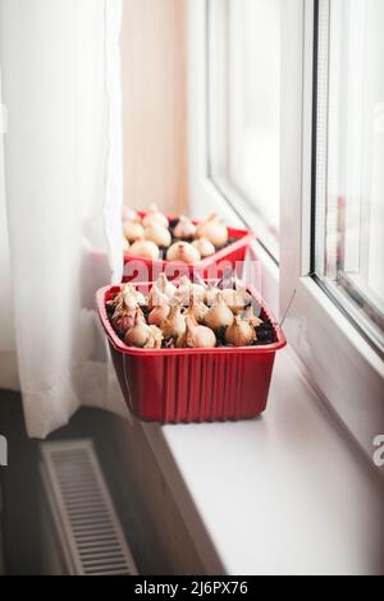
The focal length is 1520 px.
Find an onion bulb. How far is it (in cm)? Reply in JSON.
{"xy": [174, 322], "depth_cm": 149.1}
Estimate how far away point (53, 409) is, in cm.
164.8
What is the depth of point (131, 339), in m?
1.478
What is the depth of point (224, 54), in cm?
194.5
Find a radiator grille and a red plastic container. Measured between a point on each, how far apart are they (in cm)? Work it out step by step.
Radiator grille: pixel (83, 510), depth ≈ 180.6 cm
Red plastic container: pixel (192, 376), depth ≈ 147.3 cm
Difference in the image plane ≈ 21.9 cm
Depth difference = 180.6 - 147.3 = 33.3 cm
Straight-line distance = √(difference in the image plane² + depth difference²) = √(21.9² + 33.3²) = 39.9 cm
